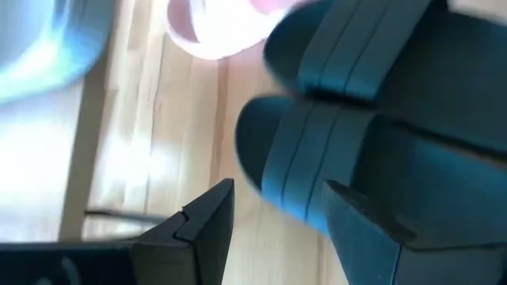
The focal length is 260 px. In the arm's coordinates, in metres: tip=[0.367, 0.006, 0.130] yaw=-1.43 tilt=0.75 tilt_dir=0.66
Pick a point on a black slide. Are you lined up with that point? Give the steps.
Black slide: at (323, 142)
Spot straight below the gripper: (314, 200)
Error right in the picture ≈ 0.010 m
Error up in the picture ≈ 0.035 m
Picture right, in the arm's axes = (cos(yaw), sin(yaw)) = (cos(-1.43), sin(-1.43)) = (0.140, -0.990)
Picture up, in the arm's axes = (-sin(yaw), cos(yaw)) = (0.990, 0.140)
Move = error right × picture right + error up × picture up = 0.010 × (0.140, -0.990) + 0.035 × (0.990, 0.140) = (0.036, -0.005) m
Goal = tip + move = (0.367, 0.006) + (0.036, -0.005) = (0.403, 0.001) m
Length of the move = √(0.036² + (-0.005)²) = 0.036 m
Lined up (within 0.02 m)? 0.036 ≥ 0.02, so no
